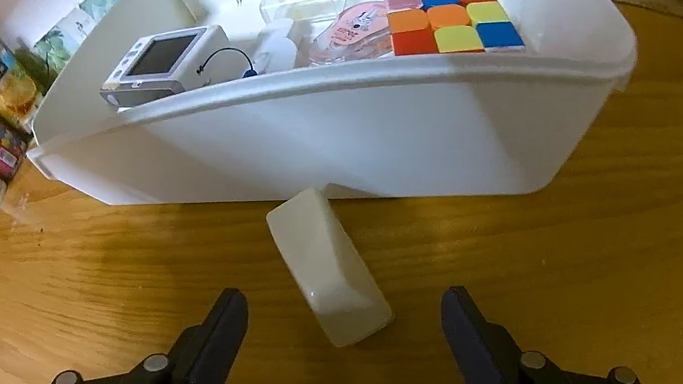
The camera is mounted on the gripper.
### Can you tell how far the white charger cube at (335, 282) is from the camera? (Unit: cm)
10.9

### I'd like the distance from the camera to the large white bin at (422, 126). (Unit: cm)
10.0

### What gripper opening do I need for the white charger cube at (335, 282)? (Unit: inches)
0.9

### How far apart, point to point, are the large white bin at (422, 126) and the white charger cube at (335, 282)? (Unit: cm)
5.7

